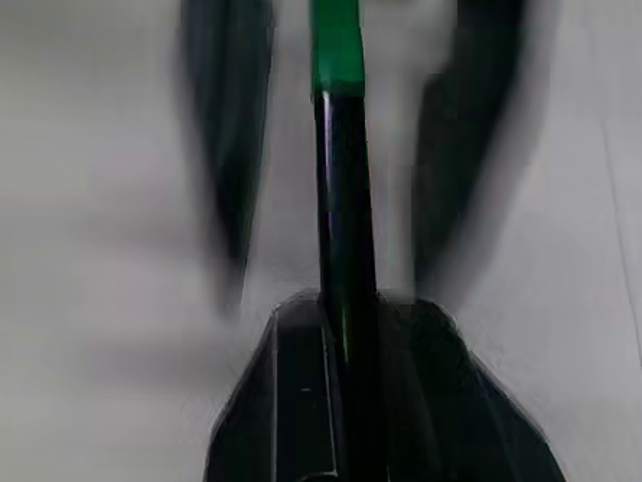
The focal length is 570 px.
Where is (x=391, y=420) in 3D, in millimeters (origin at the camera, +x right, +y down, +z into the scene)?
(10, 25, 78)

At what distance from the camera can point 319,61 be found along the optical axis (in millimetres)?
101

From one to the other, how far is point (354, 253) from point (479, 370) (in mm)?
30

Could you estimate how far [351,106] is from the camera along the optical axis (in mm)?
100

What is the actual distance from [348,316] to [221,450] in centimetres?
3.4

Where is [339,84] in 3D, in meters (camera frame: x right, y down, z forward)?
(0.003, -0.027, 0.100)

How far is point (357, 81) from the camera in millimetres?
101

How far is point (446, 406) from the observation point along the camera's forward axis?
6.4 cm

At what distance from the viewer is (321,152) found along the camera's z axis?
10.1cm

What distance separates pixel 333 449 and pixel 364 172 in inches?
2.03

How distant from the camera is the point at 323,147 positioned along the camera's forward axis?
99mm

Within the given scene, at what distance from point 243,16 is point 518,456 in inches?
3.32

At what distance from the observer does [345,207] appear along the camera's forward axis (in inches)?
3.76

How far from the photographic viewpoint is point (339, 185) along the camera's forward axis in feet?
0.316

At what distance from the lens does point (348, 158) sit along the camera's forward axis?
98 mm

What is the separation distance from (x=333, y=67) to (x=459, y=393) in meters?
0.060

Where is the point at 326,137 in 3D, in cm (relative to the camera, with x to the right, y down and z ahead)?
(0.1, -1.7, 9.9)

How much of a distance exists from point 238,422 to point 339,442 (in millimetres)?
12
